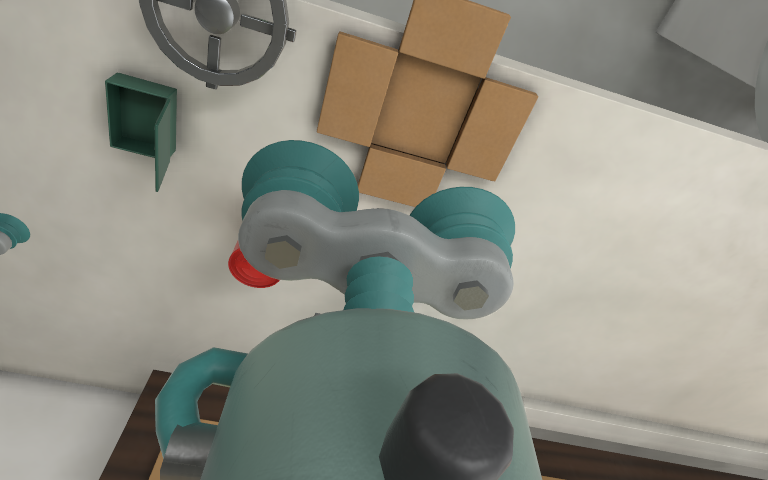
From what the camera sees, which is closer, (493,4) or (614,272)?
(614,272)

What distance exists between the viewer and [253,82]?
2.084 ft

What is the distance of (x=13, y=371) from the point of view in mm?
1048

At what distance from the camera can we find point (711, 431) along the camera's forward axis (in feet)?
3.799

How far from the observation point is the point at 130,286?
87.8cm

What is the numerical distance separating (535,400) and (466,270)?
1.087 m

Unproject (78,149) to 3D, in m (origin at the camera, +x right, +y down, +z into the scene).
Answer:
(-0.467, -0.138, 0.702)

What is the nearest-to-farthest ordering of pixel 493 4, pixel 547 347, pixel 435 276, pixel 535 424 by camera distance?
pixel 435 276 < pixel 547 347 < pixel 535 424 < pixel 493 4

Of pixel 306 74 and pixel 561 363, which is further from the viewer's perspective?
pixel 561 363

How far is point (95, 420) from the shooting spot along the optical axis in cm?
102.3

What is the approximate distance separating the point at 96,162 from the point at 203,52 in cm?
26.5

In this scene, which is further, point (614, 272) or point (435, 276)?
point (614, 272)

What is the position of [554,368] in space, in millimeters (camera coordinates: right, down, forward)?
(376, 283, 1012)

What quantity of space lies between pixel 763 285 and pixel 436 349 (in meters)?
1.054

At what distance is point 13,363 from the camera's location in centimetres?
103.0

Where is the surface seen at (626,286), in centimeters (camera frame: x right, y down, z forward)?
(45.4, 8.7, 85.9)

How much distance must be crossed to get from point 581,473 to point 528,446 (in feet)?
3.923

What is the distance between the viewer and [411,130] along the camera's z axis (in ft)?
2.201

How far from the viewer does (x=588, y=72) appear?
1.453m

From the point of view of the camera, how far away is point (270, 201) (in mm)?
106

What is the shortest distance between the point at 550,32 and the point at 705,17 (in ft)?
1.269

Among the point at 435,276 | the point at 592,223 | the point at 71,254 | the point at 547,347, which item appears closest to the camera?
the point at 435,276

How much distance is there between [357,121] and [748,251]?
71.8cm
